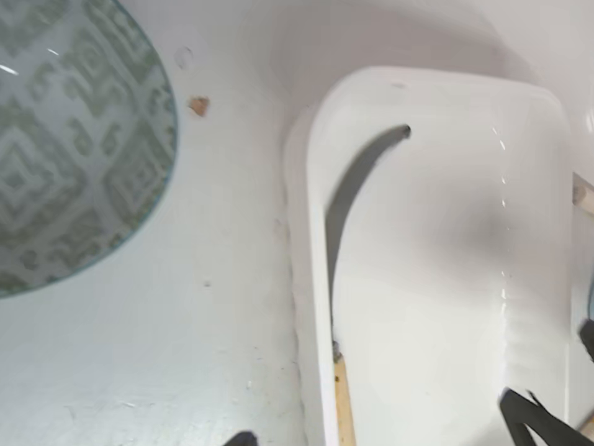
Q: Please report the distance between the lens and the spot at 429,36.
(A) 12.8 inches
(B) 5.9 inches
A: A
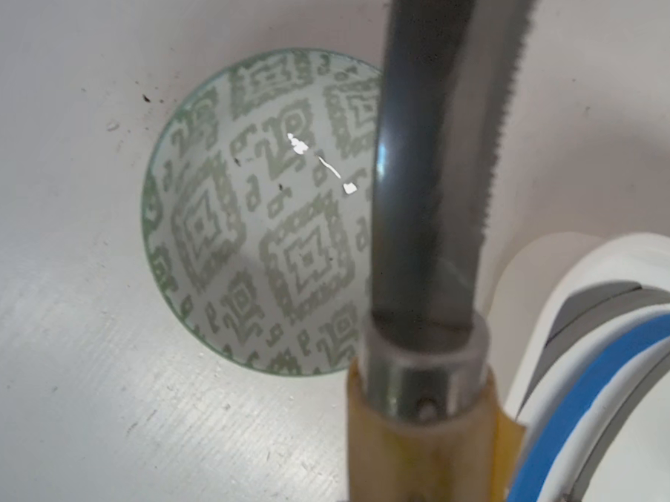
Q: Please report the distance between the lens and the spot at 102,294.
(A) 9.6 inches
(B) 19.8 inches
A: A
